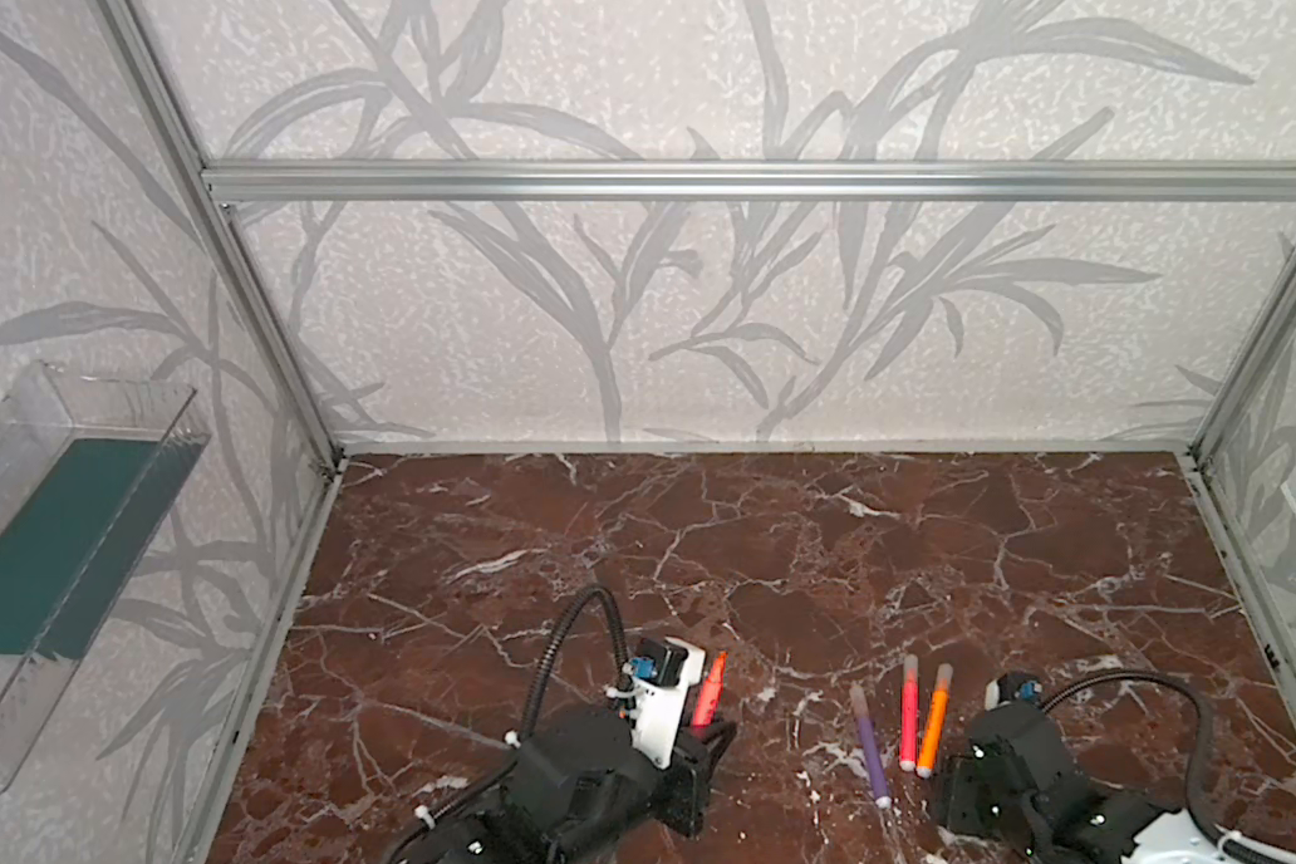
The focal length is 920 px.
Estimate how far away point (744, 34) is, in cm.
87.8
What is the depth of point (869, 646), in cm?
104.4
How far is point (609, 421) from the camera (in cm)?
125.4
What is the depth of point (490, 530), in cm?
115.5
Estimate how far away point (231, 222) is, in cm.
99.1
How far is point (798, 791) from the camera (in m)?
0.935
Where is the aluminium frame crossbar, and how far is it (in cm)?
(722, 182), 97.1 cm
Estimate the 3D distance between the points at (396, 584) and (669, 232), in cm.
52.4
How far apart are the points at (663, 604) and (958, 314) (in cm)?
50.3
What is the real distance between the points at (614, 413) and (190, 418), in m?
0.561
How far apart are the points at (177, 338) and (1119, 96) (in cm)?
99.3
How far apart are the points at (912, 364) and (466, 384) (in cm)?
57.7
